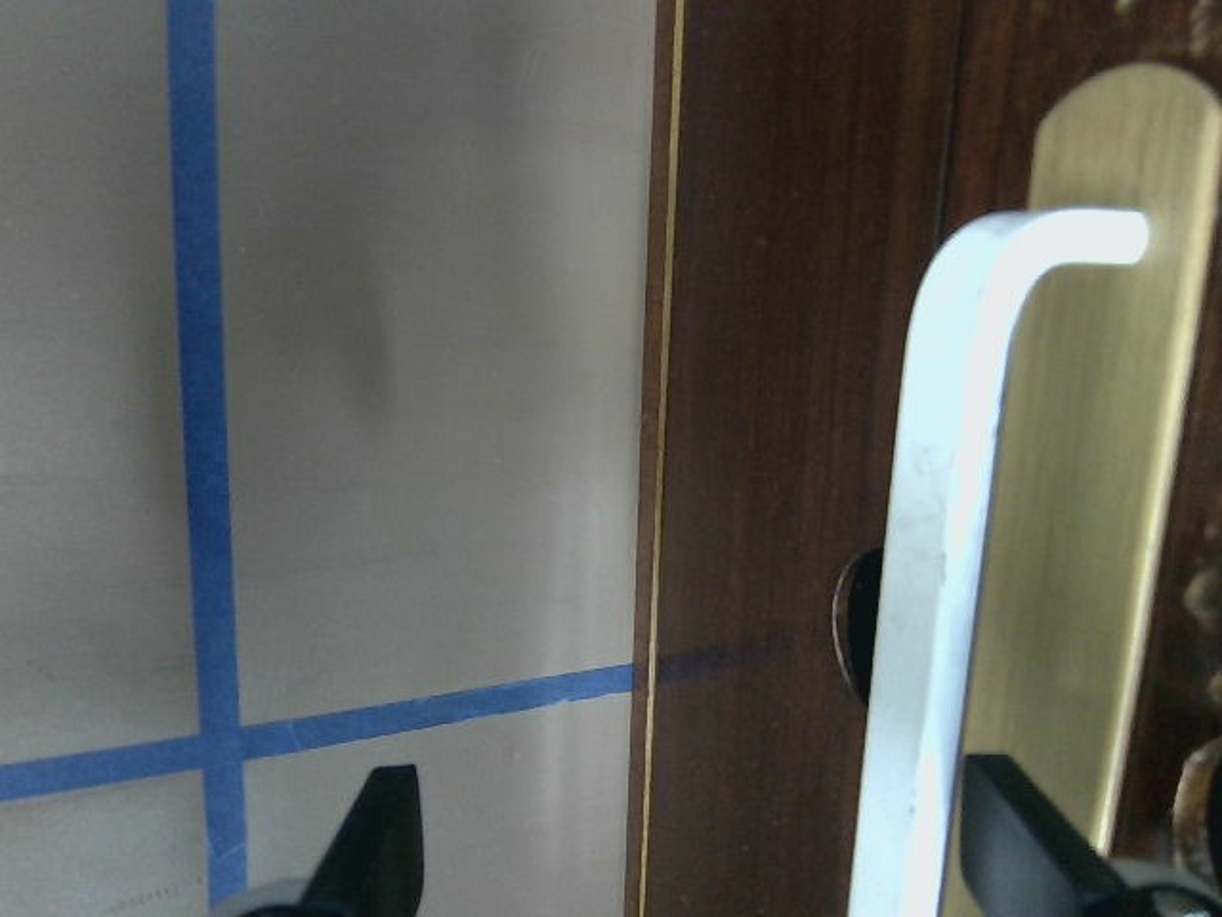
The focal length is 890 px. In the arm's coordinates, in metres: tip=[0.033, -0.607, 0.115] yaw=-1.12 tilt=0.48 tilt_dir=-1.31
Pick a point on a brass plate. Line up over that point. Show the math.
Brass plate: pixel (1089, 478)
Spot straight below the gripper: (477, 584)
Offset right in the image: about 0.050 m
Offset up in the image: about 0.058 m
Image right, in the arm's axes = (cos(yaw), sin(yaw)) = (cos(-1.12), sin(-1.12)) = (0.436, -0.900)
Image up, in the arm's axes = (-sin(yaw), cos(yaw)) = (0.900, 0.436)
Move = offset right * image right + offset up * image up = 0.050 * (0.436, -0.900) + 0.058 * (0.900, 0.436) = (0.074, -0.020) m
New position = tip + move = (0.033, -0.607) + (0.074, -0.020) = (0.107, -0.627) m
Length of the move = sqrt(0.074^2 + (-0.020)^2) = 0.077 m
Lined up to begin with (within 0.02 m)? 0.077 >= 0.02, so no
